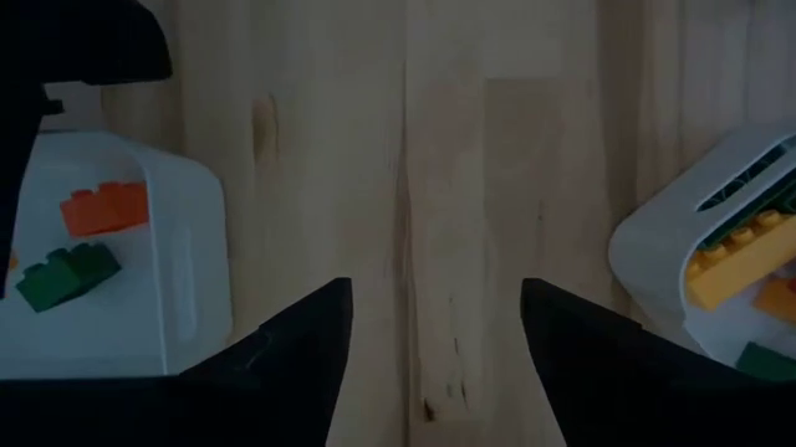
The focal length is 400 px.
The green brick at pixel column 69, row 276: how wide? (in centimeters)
2.8 cm

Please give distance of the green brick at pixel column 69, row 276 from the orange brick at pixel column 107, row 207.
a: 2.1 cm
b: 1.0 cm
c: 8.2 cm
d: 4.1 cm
d: 4.1 cm

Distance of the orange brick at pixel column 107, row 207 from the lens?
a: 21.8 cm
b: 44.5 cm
a: 21.8 cm

